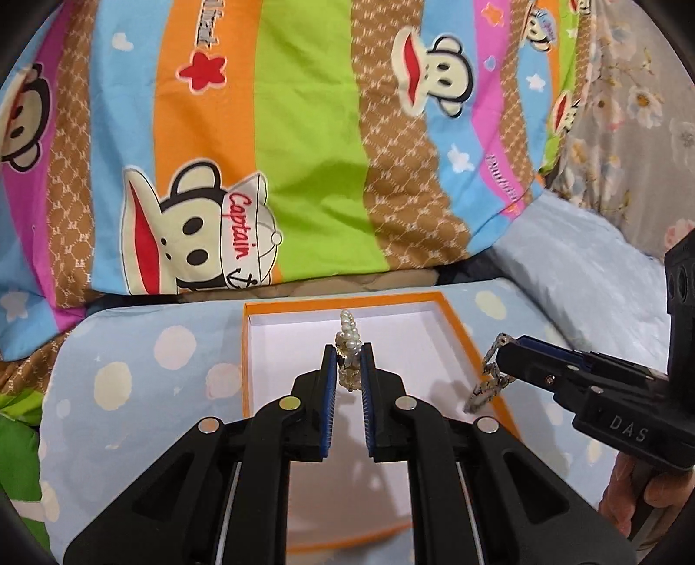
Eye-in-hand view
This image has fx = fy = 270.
<question>does the spot at <215, 379> sit closer to the lens than the striped monkey-print quilt at <303, 152> does
Write 1 for yes and 0 for no.</question>
<answer>1</answer>
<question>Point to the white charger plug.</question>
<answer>This image doesn't seem to have a white charger plug in it.</answer>
